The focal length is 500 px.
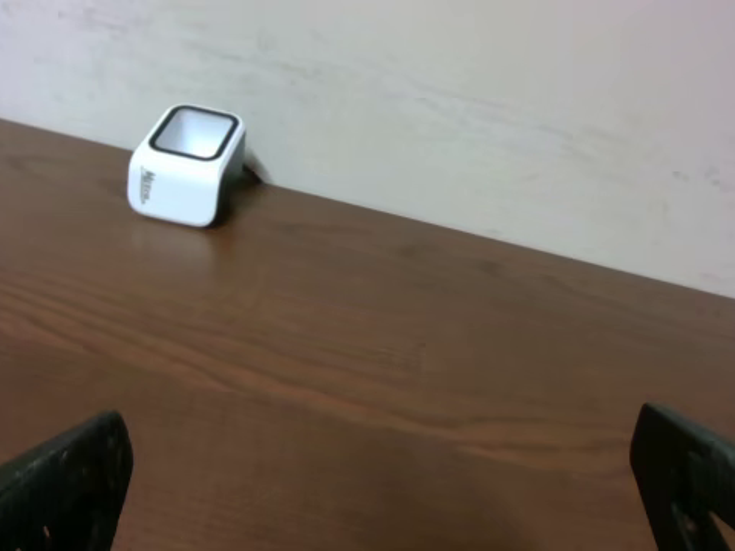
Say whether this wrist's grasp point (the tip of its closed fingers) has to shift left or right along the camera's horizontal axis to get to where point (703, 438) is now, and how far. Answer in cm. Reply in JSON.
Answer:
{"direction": "right", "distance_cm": 5.1}

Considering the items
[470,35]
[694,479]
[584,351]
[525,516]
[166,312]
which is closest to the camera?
[694,479]

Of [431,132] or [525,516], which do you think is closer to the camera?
[525,516]

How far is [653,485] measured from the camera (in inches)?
3.49

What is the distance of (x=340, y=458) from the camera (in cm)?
29.2

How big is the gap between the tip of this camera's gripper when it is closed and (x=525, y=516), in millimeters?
232

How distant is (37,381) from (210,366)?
0.326 ft

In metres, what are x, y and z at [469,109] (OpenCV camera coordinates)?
(0.111, -0.181, 0.540)

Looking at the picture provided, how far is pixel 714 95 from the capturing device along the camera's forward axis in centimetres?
50.3

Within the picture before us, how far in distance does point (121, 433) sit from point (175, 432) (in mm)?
214

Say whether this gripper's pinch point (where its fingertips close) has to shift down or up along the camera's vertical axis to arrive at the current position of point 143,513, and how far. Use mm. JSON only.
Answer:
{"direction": "down", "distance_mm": 82}

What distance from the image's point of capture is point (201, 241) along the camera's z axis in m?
0.47

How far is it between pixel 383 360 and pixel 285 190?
310mm

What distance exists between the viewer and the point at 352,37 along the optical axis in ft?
1.71

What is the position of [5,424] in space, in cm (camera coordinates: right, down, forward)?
(-19.6, 8.1, 26.8)

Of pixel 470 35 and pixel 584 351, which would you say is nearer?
pixel 584 351

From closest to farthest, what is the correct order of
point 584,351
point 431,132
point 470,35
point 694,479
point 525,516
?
point 694,479
point 525,516
point 584,351
point 470,35
point 431,132

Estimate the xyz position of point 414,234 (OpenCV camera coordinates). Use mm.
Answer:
(54, -47, 573)

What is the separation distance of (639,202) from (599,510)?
1.288 ft

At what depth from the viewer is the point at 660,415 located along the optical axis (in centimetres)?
8.6

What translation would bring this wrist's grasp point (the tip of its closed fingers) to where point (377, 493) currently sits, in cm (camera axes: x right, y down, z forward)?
(0.5, 8.7, 18.1)

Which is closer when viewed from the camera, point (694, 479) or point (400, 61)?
point (694, 479)

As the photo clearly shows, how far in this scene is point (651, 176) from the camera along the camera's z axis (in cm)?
54.9

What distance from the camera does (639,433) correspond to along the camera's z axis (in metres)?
0.09

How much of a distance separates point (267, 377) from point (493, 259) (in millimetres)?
318

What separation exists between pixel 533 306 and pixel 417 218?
0.19m

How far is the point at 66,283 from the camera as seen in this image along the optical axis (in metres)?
0.38
